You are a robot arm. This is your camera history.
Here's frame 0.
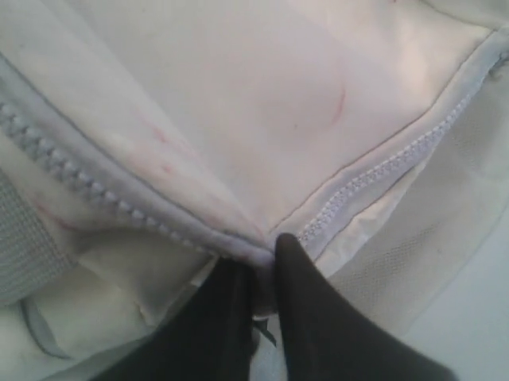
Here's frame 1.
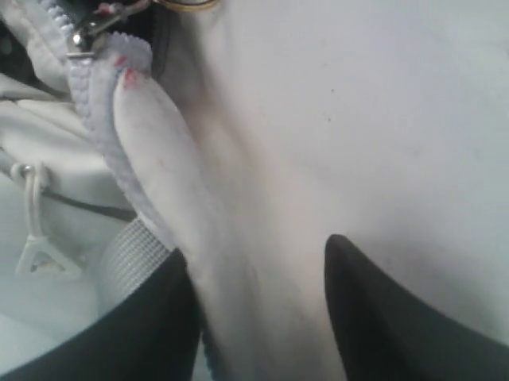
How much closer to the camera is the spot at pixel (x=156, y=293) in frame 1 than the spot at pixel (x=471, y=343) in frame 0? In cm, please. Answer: 14.8
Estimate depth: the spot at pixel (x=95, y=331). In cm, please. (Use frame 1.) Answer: 7.4
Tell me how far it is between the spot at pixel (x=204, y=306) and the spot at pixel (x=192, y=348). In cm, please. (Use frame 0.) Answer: 1.5
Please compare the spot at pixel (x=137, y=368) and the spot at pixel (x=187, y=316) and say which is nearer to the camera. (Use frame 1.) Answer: spot at pixel (x=137, y=368)
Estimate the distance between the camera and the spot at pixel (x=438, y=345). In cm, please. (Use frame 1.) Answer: 6.4
